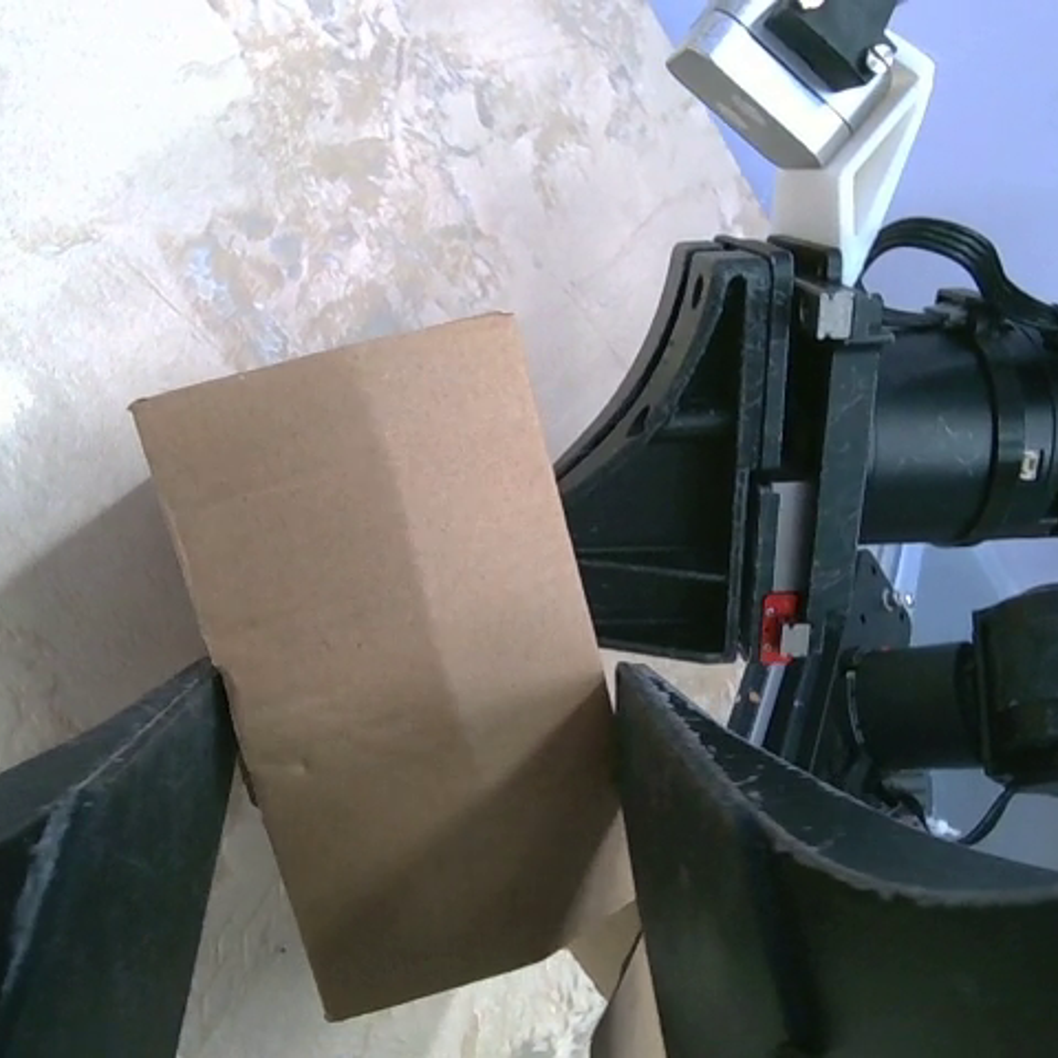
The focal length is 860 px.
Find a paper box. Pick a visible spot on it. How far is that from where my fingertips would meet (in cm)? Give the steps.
Where the fingertips would meet: pixel (425, 678), depth ≈ 14.8 cm
Paper box: pixel (362, 505), depth ≈ 12.7 cm
Forward = object depth - fingertip depth = 12.7 - 14.8 = -2.1 cm
Right of the fingertips ≈ -0.8 cm
Down from the fingertips ≈ -2.9 cm
Total distance = √(forward² + right² + down²) = √((-2.1)² + (-0.8)² + (-2.9)²) = 3.7 cm
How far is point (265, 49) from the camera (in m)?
0.286
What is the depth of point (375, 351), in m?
0.128
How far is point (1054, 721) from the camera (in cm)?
35.4
